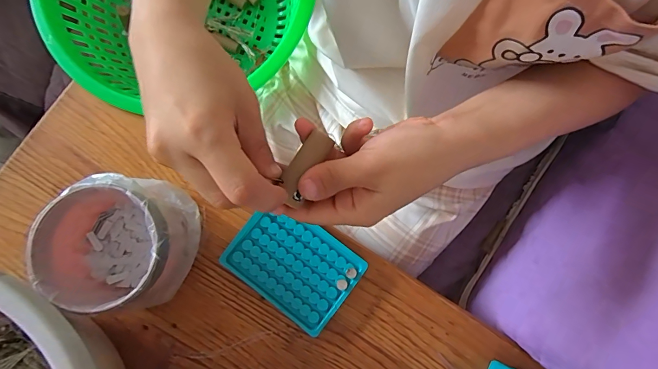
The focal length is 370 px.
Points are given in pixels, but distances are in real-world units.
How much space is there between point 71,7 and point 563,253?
66.0cm

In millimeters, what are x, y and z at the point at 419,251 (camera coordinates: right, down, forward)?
(110, 81, 445)

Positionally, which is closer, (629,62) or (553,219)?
(629,62)

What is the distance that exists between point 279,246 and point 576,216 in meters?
0.326

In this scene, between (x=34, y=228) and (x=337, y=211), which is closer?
(x=337, y=211)

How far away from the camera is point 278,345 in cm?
39.5

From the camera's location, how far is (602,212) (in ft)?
1.201

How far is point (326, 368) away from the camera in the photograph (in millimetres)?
391

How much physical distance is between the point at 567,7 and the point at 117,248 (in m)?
0.448

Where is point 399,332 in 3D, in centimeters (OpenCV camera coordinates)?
(7.6, 16.0, 39.4)

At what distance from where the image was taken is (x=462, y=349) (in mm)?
393

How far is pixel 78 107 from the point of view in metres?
0.435

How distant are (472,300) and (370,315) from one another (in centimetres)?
17.0

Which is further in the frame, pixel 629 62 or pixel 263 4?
pixel 263 4

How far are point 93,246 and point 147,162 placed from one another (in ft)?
0.350

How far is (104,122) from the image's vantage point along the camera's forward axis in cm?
43.0

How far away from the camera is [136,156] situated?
425mm

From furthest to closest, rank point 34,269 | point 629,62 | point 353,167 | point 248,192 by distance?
point 34,269, point 629,62, point 353,167, point 248,192

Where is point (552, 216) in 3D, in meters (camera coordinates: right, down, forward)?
(0.267, 0.038, 0.432)

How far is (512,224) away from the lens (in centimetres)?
50.9

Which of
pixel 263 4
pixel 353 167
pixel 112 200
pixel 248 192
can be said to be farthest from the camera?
pixel 263 4

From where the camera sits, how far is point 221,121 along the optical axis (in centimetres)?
18.6

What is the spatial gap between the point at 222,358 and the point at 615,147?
1.603 ft
